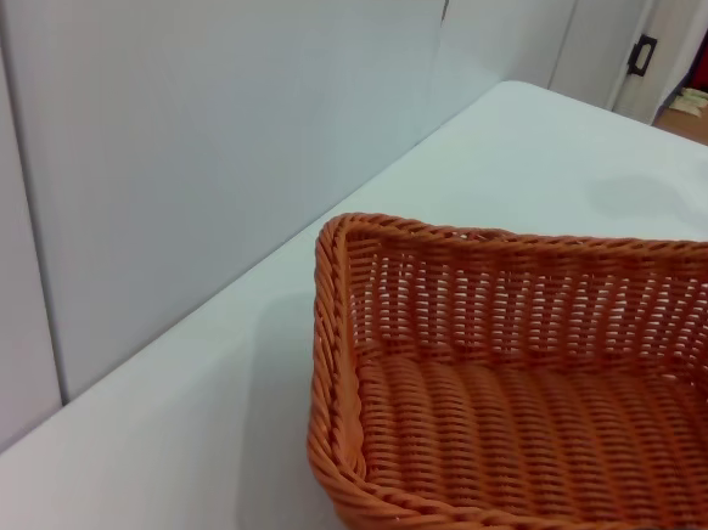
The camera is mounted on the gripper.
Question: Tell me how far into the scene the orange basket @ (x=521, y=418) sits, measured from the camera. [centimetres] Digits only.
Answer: 42.7

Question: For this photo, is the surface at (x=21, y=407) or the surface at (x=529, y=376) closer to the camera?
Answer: surface at (x=21, y=407)

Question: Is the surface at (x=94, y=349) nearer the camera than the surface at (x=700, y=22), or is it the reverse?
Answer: surface at (x=94, y=349)

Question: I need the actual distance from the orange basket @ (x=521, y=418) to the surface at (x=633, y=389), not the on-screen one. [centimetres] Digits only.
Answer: 8.0

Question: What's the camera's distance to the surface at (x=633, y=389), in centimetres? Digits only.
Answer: 45.5

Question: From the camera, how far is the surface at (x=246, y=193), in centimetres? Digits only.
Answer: 46.4

